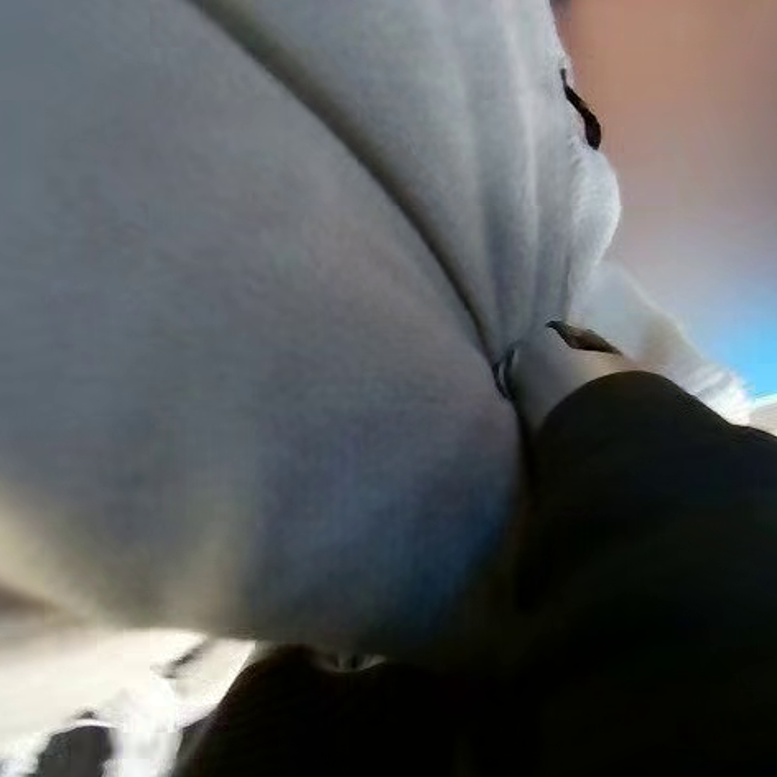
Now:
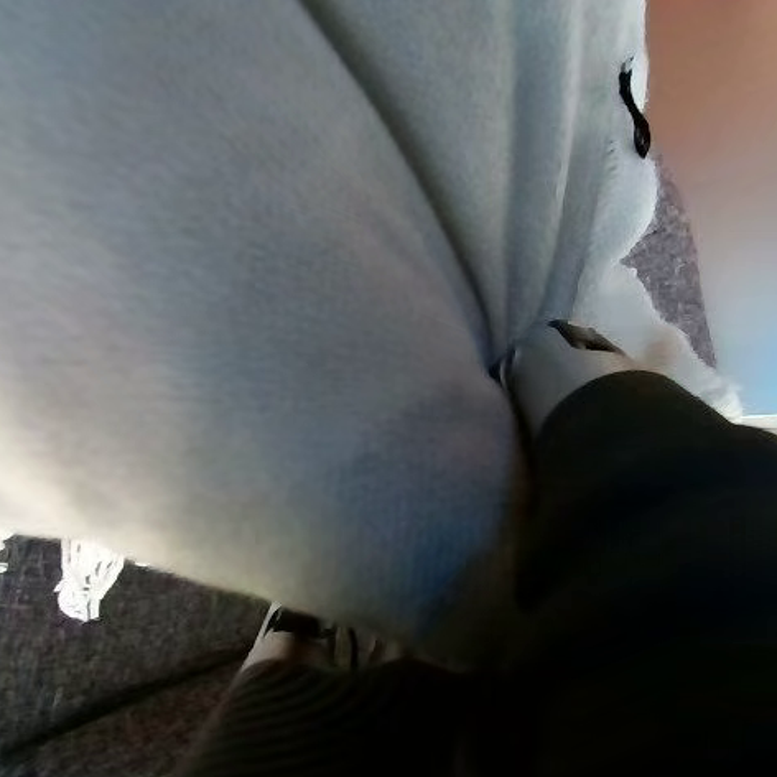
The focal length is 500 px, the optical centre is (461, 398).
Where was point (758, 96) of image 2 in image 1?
[626, 101]
